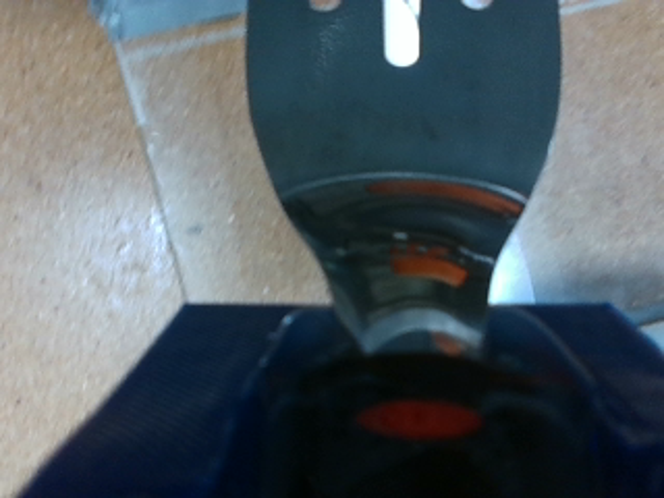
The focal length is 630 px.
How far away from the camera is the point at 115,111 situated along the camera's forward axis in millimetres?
264

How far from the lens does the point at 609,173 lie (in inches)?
10.89

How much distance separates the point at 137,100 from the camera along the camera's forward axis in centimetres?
26.4

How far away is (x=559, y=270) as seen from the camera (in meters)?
0.28

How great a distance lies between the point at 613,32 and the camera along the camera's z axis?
0.891 feet

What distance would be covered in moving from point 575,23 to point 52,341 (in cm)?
25.9

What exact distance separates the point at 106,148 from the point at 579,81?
20.2 centimetres

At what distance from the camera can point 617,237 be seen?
280 millimetres

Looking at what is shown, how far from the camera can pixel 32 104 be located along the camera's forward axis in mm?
263

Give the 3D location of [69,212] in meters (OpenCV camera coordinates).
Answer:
(-0.114, -0.015, 0.267)

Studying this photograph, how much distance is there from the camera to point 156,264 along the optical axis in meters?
0.27

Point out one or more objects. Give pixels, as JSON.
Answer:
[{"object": "flat metal spatula blade", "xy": [405, 187]}]

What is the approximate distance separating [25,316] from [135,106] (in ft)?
0.33

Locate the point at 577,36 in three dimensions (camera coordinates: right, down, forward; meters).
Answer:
(0.100, -0.090, 0.271)

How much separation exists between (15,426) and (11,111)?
0.13m
